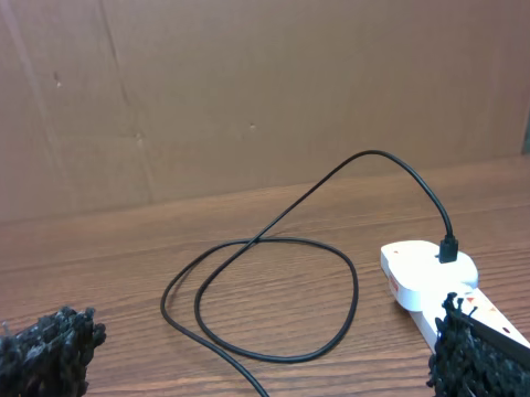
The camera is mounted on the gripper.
Suppose the white adapter seen at (423, 279) was the goal and the gripper had been traveling to the right as the camera sees it. Has it overshot or stopped short?
[A] overshot
[B] stopped short
[B] stopped short
Which side of the white adapter seen at (423, 279) do I nudge, right or left, so it ends up closer to the middle of the image?
[A] right
[B] left
[A] right
